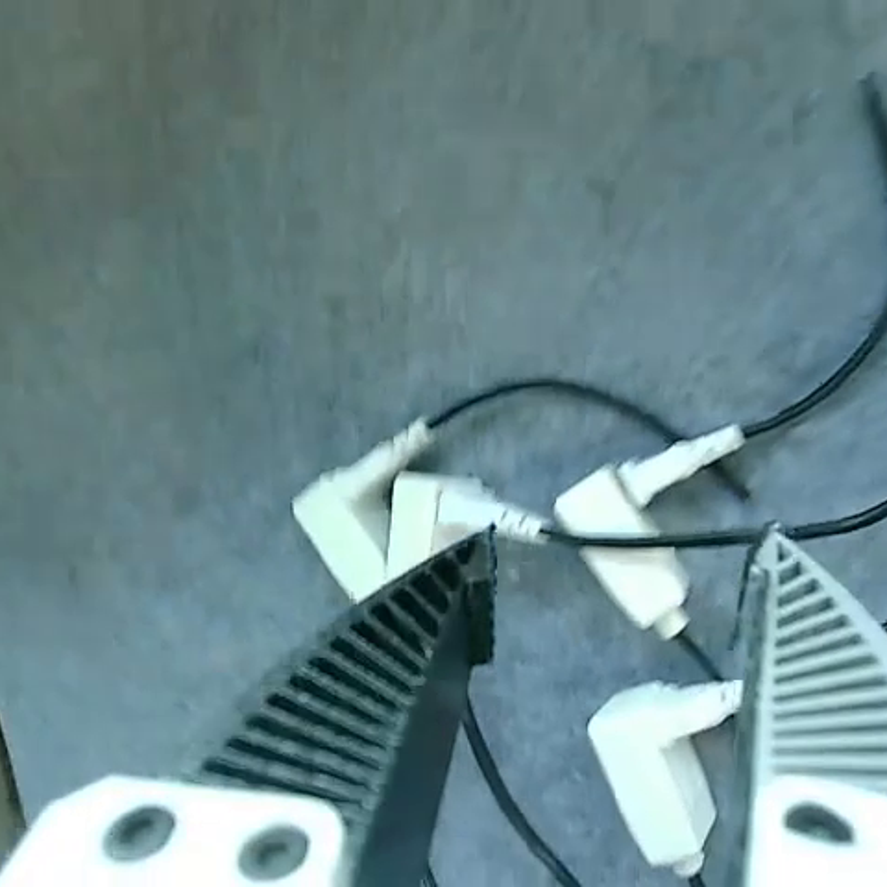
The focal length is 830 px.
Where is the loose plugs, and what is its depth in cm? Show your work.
Pixel: (655, 775)
Endpoints: (636, 843), (670, 684)
Apparent span = √((670 − 636)² + (843 − 684)²) = 163 px
True span ≈ 5.1 cm
Depth = focal length × true span / apparent span = 830 × 5.1 / 163 = 26.0 cm
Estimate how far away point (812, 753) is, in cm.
8.3
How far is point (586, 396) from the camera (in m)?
0.286
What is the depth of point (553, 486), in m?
0.294
